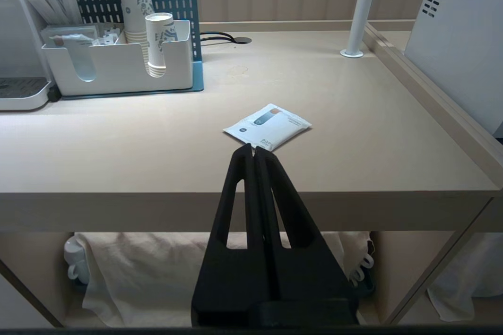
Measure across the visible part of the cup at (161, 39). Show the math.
Real size ≈ 5.5 cm
Endpoints: (148, 41), (177, 38)
Size in pixels = √((177 - 148)² + (41 - 38)²) = 29 px
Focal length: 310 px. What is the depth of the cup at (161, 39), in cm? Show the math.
Distance from the camera = focal length · real size / size in pixels = 310 · 5.5 / 29 = 58.8 cm
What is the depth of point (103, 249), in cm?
74.6
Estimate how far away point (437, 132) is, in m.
0.520
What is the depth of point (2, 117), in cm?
59.4
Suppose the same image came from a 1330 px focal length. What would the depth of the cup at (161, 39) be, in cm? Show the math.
Distance from the camera = focal length · real size / size in pixels = 1330 · 5.5 / 29 = 252.2 cm
